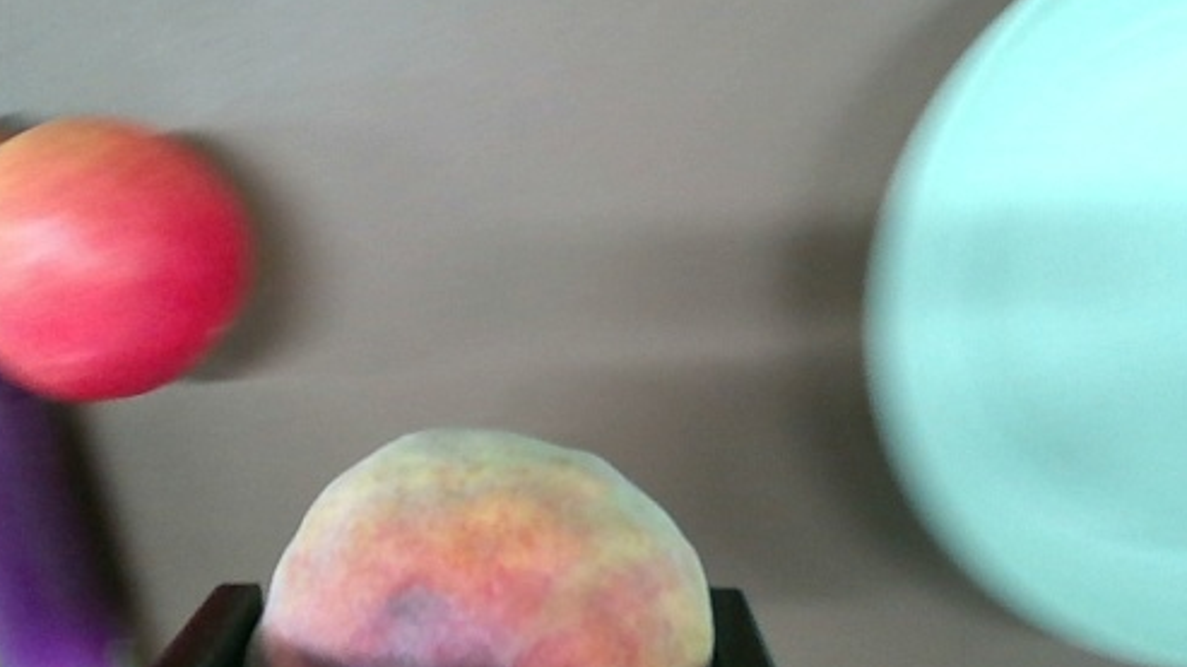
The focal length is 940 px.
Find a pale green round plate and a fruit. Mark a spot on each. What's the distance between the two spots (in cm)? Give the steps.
Pale green round plate: at (1089, 273), depth ≈ 27.6 cm
Fruit: at (90, 254), depth ≈ 23.1 cm
Offset in the image plane ≈ 27.5 cm
Depth offset = 27.6 - 23.1 = 4.5 cm
Straight-line distance = sqrt(offset in the image plane^2 + depth offset^2) = sqrt(27.5^2 + 4.5^2) = 27.9 cm
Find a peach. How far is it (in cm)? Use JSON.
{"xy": [480, 586], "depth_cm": 12.6}
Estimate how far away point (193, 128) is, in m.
0.293
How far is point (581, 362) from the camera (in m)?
0.296
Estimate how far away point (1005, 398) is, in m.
0.282
